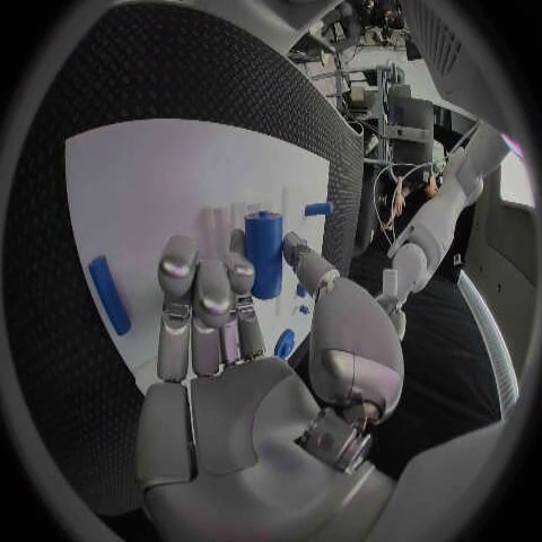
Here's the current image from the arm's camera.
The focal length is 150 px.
How far is the surface at column 133, row 283 from where the picture was taken? 3.9 inches
Who's closer to the camera, the surface at column 213, row 103 or the surface at column 330, row 113? the surface at column 213, row 103
In this image, which is closer: the surface at column 356, row 212 or the surface at column 155, row 243? the surface at column 155, row 243
distance the surface at column 133, row 283 and the surface at column 185, row 225 2.4 inches
